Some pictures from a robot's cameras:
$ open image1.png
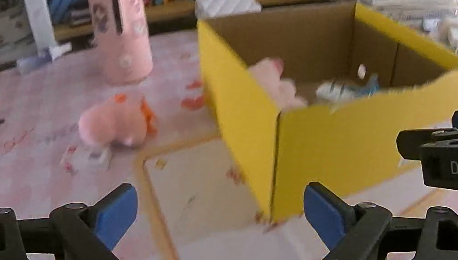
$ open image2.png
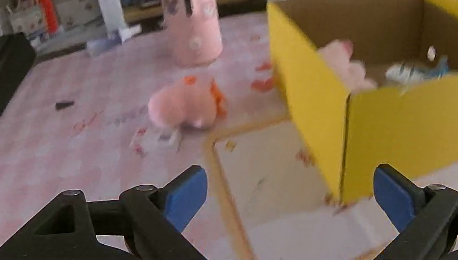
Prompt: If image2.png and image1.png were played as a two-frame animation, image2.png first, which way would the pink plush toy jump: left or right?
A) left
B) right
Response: A

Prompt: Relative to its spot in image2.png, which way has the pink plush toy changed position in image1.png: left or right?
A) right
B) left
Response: B

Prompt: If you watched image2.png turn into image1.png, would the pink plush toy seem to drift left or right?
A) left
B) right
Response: A

